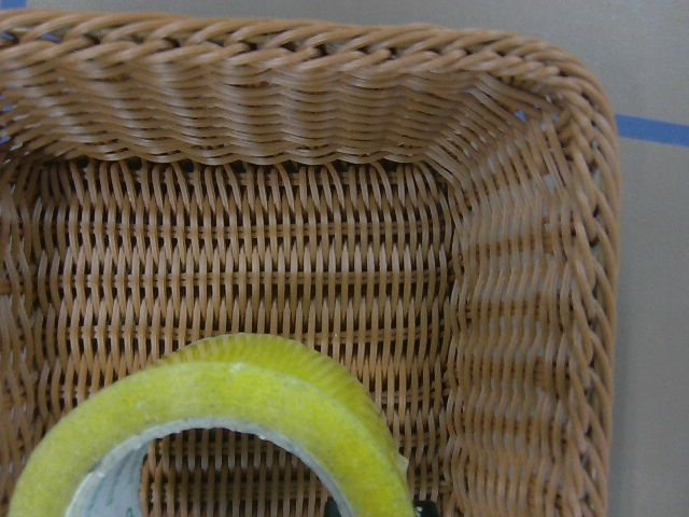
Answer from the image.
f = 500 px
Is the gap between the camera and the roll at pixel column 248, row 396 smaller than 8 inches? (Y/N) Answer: Y
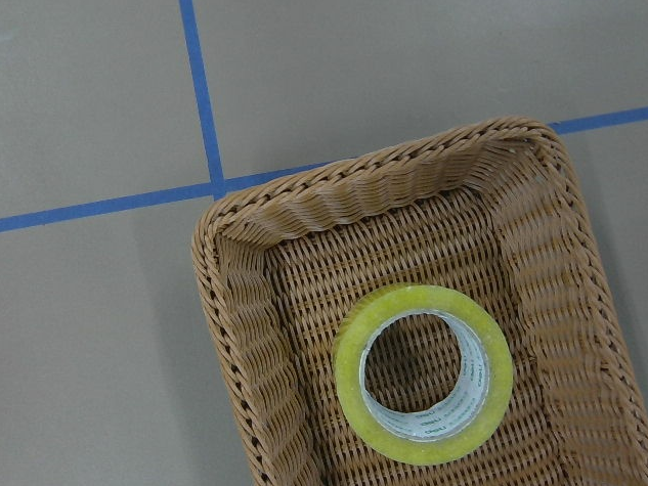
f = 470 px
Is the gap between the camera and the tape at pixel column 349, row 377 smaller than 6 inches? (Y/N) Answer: N
